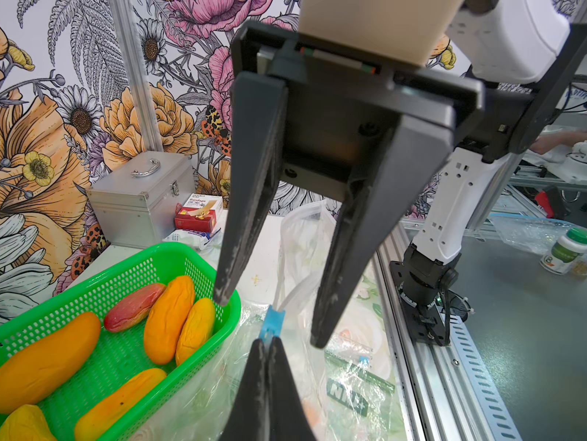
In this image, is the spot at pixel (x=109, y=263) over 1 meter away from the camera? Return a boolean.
False
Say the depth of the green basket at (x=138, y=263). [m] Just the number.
0.484
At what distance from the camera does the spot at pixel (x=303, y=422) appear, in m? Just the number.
0.062
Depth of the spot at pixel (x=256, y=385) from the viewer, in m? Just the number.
0.072
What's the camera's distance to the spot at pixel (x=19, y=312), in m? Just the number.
0.437
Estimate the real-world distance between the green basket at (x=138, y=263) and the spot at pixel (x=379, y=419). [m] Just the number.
0.502
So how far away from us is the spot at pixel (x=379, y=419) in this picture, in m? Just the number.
0.406
